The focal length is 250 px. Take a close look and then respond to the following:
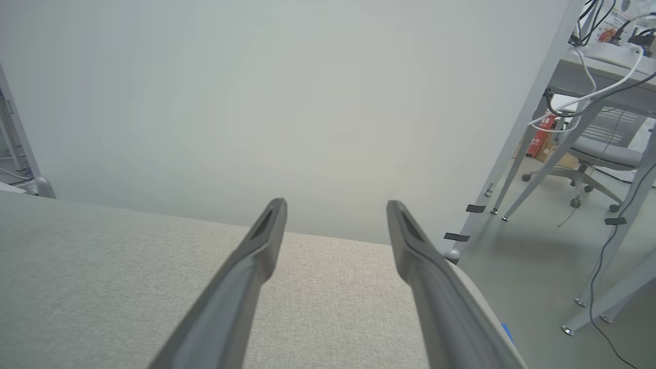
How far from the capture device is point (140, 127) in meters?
0.585

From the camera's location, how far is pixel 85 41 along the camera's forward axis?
50.2 cm

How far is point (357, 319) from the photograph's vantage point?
31.5 cm

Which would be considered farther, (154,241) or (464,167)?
(464,167)

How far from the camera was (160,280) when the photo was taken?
0.312m

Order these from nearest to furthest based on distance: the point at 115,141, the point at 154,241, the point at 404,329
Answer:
the point at 404,329, the point at 154,241, the point at 115,141

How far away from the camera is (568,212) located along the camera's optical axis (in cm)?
190.9

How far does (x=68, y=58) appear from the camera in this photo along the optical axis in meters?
0.521

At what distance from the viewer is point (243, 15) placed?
46.1cm

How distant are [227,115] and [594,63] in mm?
822

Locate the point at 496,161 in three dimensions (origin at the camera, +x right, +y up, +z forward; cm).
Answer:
(38.3, 5.0, 56.2)

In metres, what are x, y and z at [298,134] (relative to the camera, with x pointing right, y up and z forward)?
(-0.064, 0.111, 0.564)

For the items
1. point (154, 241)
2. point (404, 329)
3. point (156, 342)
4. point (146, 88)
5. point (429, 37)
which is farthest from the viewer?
point (146, 88)

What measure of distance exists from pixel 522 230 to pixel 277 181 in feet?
5.721

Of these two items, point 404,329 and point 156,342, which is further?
point 404,329

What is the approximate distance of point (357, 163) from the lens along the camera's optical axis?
0.588m

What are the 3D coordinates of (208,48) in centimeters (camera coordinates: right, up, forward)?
(-23.8, 27.1, 49.6)

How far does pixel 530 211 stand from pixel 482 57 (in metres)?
1.900

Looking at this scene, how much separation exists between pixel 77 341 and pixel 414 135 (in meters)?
0.600

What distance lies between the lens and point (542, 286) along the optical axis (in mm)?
1226

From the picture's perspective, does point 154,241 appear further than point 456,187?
No

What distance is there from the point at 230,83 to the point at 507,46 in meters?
0.547

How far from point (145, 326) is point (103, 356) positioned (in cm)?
4.0
